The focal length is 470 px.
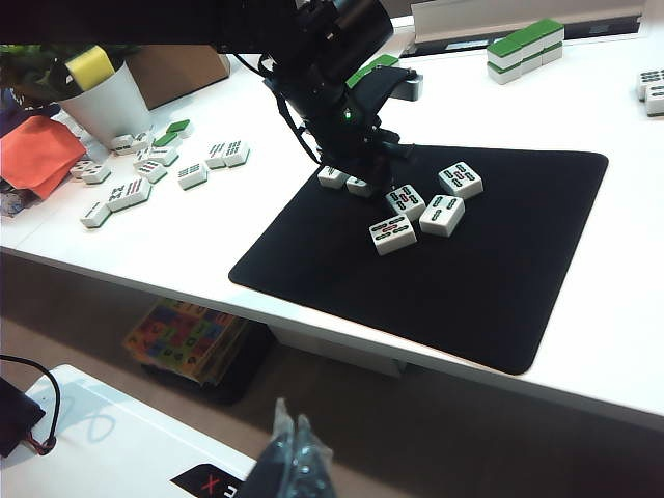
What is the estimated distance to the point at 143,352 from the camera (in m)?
1.375

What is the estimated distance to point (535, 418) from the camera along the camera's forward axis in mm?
1081

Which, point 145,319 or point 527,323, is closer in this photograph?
point 527,323

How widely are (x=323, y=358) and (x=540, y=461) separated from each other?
62.0 cm

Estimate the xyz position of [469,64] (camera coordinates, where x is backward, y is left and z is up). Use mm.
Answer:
(-763, -211, 294)

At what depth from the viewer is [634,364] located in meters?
0.353

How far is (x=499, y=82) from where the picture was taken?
0.689 meters

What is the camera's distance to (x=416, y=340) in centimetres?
43.0

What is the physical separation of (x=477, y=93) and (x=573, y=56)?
0.462ft

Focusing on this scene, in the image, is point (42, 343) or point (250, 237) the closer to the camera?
point (250, 237)

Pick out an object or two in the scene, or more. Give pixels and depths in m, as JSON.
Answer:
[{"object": "white cup", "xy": [99, 109], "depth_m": 0.931}, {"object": "white box", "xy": [135, 445], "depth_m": 0.480}]

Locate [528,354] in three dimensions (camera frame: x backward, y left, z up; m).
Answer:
(-0.385, -0.155, -0.087)

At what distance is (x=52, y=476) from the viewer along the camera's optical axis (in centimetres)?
48.4

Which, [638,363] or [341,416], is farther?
[341,416]

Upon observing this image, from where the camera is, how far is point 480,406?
114.0cm

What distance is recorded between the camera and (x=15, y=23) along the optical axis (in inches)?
12.69

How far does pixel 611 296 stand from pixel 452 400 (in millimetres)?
846

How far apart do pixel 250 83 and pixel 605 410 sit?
915 millimetres
